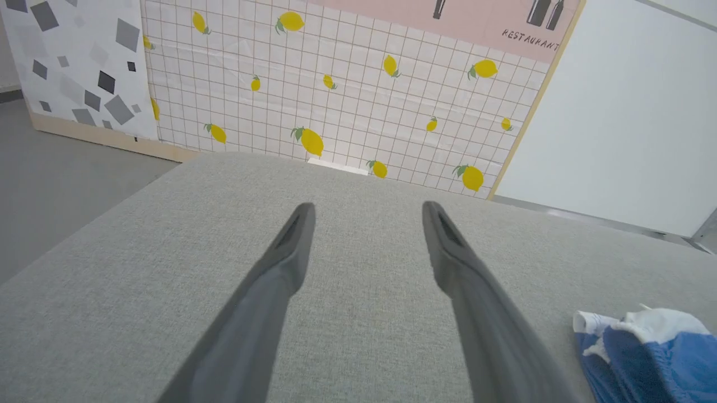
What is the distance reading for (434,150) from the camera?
0.93 metres

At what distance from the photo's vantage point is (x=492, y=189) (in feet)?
3.22

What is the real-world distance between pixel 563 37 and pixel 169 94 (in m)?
1.23

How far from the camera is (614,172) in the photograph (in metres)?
1.10

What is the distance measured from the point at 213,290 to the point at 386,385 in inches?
6.00

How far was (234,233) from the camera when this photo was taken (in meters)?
0.28

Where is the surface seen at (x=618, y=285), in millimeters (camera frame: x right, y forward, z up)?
(319, 319, -117)

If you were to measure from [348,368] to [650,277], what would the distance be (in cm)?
43.9

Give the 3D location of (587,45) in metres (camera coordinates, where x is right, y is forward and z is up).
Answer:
(0.787, 0.895, 0.494)

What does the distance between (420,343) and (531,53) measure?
88.8 cm

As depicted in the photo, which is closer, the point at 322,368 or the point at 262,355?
the point at 262,355

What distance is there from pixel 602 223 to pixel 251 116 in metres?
1.56

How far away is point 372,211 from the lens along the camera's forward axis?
0.36 m

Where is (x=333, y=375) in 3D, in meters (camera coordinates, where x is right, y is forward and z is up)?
(-0.017, 0.183, -0.126)

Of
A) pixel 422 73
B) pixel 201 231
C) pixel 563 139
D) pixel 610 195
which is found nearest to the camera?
pixel 201 231

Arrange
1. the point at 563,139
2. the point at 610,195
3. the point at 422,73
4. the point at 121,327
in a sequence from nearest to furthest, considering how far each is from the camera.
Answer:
the point at 121,327
the point at 422,73
the point at 563,139
the point at 610,195

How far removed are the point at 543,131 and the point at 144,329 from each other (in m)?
1.27

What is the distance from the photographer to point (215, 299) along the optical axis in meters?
0.21

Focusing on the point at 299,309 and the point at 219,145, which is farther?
the point at 219,145

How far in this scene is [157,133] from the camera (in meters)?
0.98

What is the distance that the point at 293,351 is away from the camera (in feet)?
0.63

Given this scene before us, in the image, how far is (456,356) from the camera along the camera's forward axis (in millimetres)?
207

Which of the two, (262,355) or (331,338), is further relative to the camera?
(331,338)
